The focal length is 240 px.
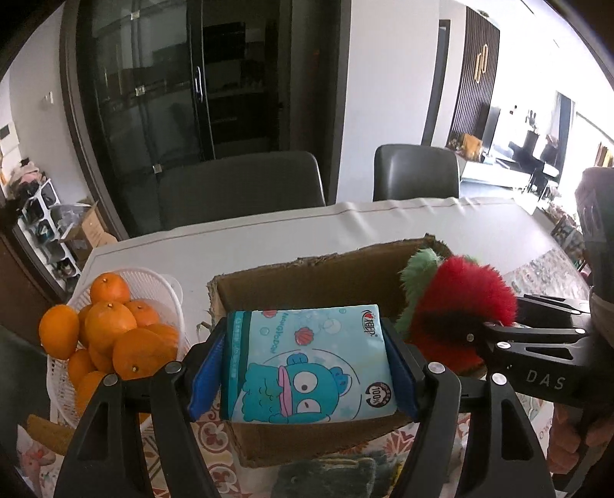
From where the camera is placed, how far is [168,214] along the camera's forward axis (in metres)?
0.451

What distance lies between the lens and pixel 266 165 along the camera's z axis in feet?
1.519

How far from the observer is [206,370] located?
74 millimetres

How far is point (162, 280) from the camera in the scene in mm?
272

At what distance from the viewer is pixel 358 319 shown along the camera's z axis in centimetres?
10.2

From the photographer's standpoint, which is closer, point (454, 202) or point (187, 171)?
point (187, 171)

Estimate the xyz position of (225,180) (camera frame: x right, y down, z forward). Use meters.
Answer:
(-0.166, -0.169, 0.457)

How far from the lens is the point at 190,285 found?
0.363 m

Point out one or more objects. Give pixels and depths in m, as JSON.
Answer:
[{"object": "tissue pack", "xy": [307, 368], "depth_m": 0.085}]

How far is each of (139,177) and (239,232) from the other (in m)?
1.213

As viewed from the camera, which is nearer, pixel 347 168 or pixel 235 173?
pixel 235 173

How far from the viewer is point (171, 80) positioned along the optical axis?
0.800 m

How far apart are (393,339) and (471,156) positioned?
2.838 metres

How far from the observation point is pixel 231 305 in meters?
0.203

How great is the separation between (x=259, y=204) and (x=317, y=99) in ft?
3.721

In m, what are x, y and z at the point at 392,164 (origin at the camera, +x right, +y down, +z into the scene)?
(0.241, -0.264, 0.576)

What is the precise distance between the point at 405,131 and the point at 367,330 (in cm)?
155.7

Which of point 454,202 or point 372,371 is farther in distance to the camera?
point 454,202
